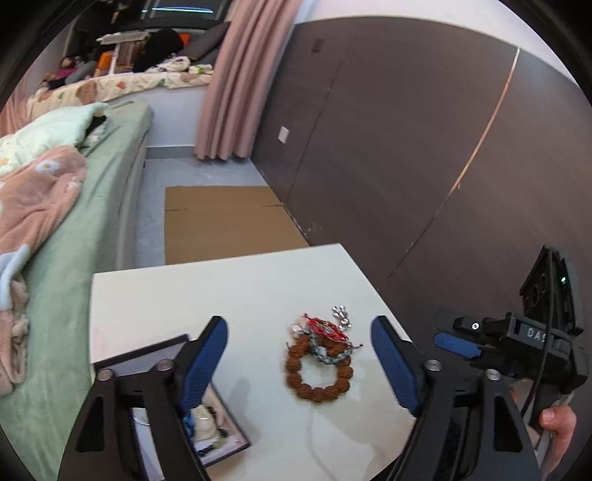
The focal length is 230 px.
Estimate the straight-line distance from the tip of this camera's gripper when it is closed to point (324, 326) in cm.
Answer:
17.8

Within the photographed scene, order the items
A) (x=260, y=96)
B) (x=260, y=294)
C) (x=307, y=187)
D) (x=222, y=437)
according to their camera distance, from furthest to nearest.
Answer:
(x=260, y=96)
(x=307, y=187)
(x=260, y=294)
(x=222, y=437)

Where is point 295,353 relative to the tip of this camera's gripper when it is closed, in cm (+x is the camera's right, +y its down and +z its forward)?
(-0.3, 7.7, 12.0)

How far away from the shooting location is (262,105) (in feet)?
4.423

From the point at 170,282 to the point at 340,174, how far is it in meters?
0.829

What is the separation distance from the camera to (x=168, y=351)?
0.579 feet

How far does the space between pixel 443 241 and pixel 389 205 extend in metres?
0.237

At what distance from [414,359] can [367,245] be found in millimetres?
803

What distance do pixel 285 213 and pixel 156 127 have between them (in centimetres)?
112.9

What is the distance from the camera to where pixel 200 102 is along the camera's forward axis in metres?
1.210

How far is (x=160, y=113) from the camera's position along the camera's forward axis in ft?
3.641

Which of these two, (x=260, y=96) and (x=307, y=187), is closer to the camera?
(x=307, y=187)

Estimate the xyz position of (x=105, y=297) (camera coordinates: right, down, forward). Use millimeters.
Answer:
(-253, 53, 218)

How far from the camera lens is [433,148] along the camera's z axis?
55.3cm

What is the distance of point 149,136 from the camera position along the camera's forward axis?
119.2cm

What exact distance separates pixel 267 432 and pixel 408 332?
0.675m

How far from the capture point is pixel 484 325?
0.410ft

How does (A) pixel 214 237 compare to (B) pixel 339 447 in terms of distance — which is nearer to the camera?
(B) pixel 339 447

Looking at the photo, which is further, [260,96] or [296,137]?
[260,96]

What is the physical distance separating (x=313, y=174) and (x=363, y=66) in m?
0.590

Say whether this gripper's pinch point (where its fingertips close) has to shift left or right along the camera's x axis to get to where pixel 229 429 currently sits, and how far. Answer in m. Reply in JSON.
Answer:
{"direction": "left", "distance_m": 0.066}

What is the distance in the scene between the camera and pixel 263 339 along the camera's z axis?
270 millimetres

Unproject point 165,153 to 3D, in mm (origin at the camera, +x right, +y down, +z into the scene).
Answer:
(-972, -767, 1349)

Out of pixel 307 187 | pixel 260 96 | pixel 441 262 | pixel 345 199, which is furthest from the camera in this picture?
pixel 260 96

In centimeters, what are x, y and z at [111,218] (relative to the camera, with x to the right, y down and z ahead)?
(-42.2, -8.8, 38.3)

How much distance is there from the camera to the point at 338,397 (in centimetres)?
24.0

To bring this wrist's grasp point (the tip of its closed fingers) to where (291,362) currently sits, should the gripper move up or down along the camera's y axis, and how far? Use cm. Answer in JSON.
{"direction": "down", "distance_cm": 8.5}
